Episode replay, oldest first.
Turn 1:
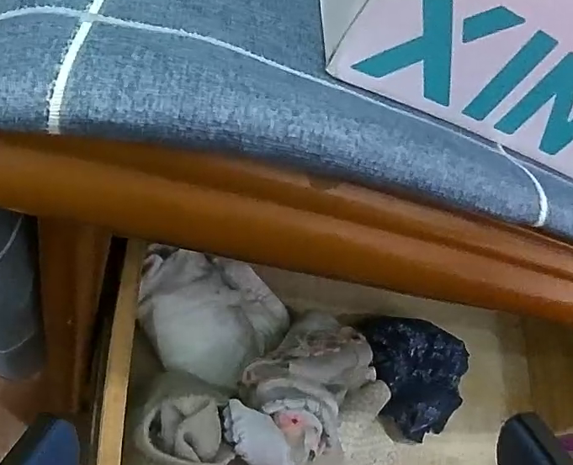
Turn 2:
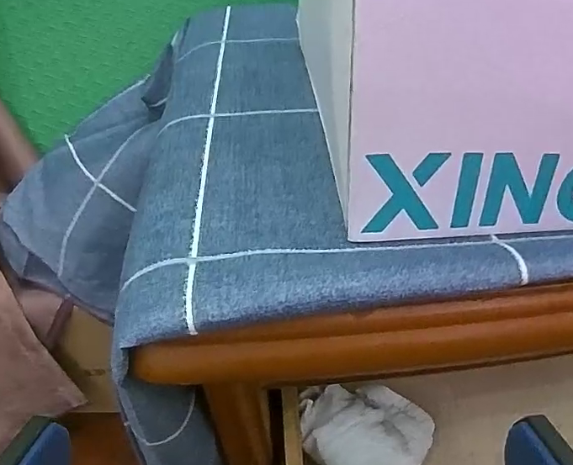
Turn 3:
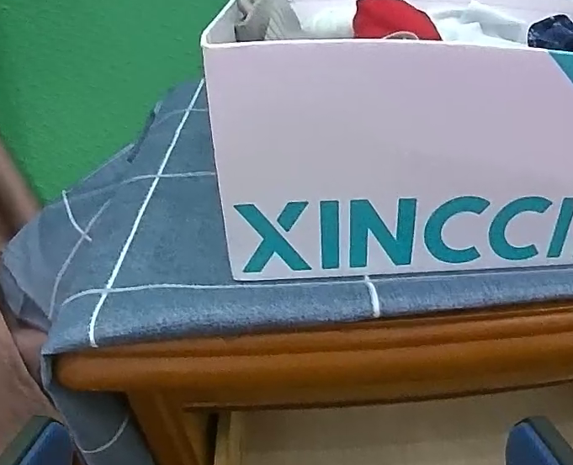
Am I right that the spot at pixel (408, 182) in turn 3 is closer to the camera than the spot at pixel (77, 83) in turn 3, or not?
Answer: Yes.
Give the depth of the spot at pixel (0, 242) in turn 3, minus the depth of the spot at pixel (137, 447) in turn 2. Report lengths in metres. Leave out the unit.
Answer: 0.355
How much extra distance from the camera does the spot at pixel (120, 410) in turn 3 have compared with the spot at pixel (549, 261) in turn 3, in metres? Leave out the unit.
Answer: 0.048
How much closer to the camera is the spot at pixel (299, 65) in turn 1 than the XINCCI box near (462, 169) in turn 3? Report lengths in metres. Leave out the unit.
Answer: 0.081
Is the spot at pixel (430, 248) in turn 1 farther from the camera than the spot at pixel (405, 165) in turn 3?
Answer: No.
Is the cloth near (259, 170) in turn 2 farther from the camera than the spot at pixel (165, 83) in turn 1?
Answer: Yes.
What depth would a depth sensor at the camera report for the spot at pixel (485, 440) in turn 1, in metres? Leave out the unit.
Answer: 0.373
